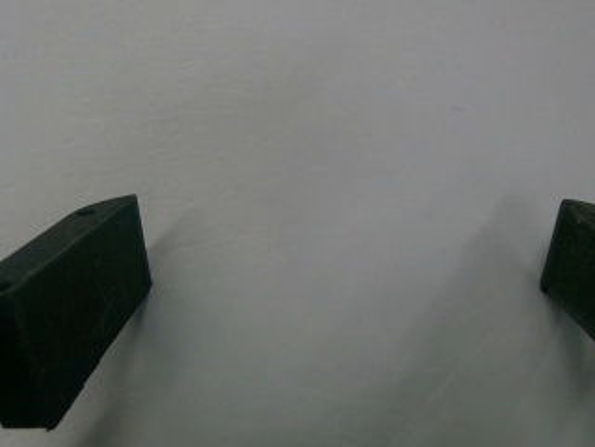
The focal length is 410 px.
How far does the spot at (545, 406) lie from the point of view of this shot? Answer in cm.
8.6
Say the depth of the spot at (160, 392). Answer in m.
0.090
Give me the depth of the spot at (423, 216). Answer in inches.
4.1
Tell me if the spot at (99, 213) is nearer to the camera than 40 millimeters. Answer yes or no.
No
